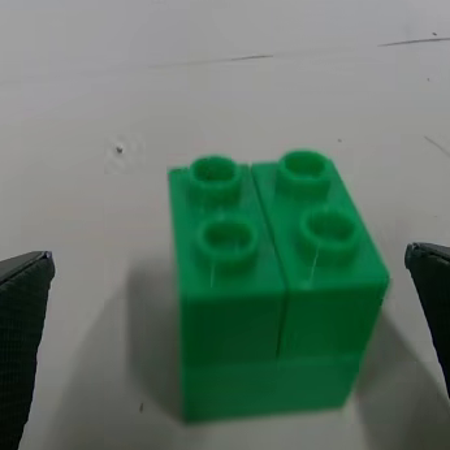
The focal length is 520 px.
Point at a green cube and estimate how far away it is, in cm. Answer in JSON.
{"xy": [336, 275], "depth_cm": 8.2}
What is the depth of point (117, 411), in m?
0.107
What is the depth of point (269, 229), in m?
0.091
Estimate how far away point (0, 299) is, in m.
0.074
